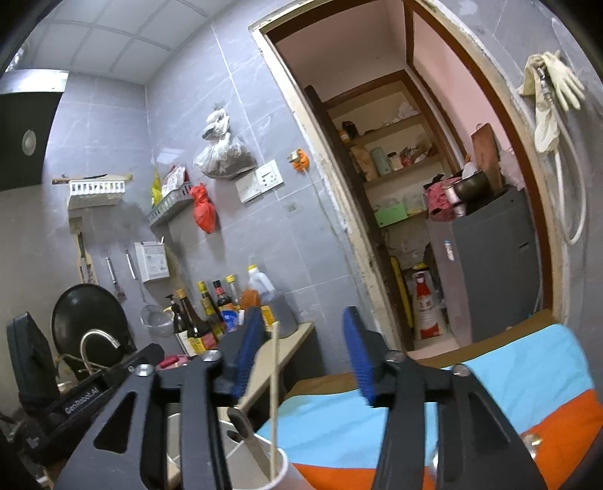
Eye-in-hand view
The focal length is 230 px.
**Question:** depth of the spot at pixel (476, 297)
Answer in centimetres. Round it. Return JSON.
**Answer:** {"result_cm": 84}

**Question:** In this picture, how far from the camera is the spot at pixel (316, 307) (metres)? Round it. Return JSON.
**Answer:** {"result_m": 0.76}

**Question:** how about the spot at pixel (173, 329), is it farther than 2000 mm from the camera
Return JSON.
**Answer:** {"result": false}

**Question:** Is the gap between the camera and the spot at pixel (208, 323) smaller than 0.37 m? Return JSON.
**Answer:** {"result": false}

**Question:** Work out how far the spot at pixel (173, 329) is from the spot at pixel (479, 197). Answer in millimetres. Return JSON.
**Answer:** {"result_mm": 1544}

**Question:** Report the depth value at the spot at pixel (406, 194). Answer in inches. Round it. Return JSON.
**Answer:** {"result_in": 70}

